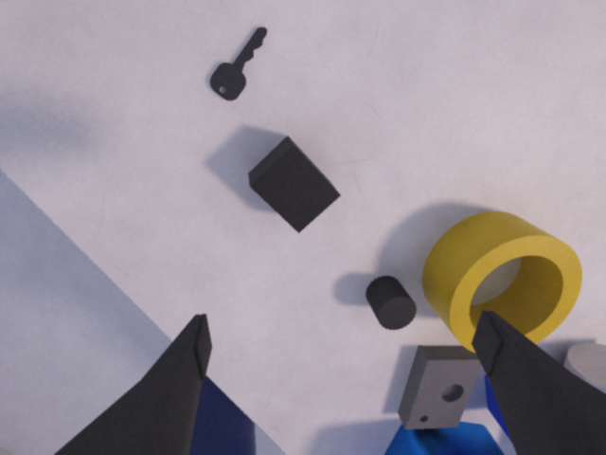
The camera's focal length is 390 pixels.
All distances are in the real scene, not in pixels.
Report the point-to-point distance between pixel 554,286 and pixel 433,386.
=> ~137mm
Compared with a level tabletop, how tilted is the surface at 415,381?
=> ~89 degrees
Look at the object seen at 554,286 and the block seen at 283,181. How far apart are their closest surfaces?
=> ~106mm
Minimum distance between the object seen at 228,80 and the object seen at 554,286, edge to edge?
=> ~192mm
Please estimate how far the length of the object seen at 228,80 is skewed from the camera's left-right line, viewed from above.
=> ~51 degrees
